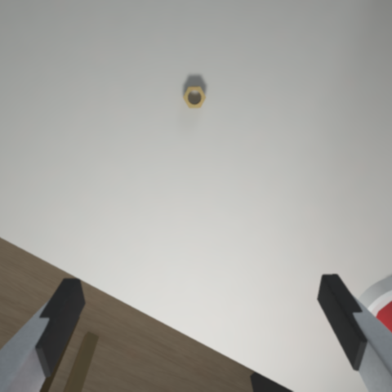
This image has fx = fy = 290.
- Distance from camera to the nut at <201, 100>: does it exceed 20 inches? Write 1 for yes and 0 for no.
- 0
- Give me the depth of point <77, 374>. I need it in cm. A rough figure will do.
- Approximately 137 centimetres
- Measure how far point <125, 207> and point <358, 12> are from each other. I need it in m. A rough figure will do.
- Approximately 0.25 metres
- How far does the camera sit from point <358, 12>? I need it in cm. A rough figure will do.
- Approximately 22 centimetres
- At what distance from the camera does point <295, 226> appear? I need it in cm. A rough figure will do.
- Approximately 29 centimetres
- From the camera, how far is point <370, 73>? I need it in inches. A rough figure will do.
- Approximately 9 inches
